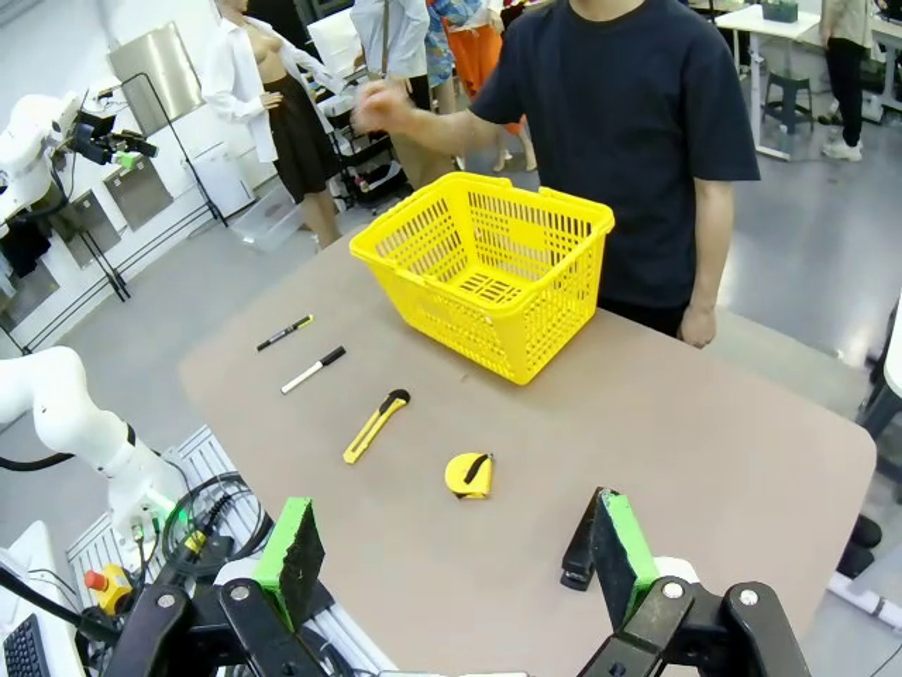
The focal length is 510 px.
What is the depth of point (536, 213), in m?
0.79
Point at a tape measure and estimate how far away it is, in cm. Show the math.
Location: (471, 474)
Edges: (444, 476), (491, 476)
Span in pixels = 491 - 444 = 47 px
Real span ~ 6.1 cm
Distance from the camera = focal length * real span / span in pixels = 510 * 6.1 / 47 = 66.2 cm
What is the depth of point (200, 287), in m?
3.19
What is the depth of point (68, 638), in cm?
67.4
